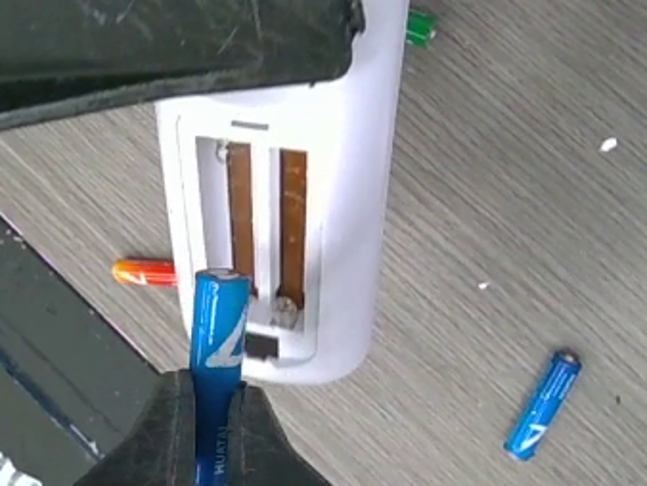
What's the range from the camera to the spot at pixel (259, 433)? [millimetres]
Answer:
107 mm
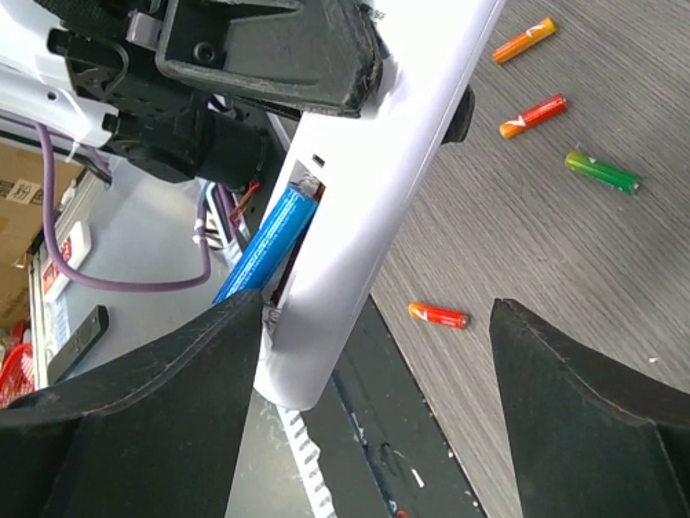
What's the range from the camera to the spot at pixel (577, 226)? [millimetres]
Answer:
297 mm
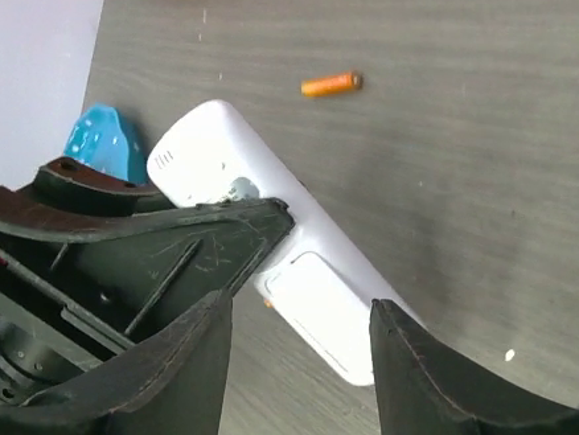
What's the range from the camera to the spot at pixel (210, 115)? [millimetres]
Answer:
196 mm
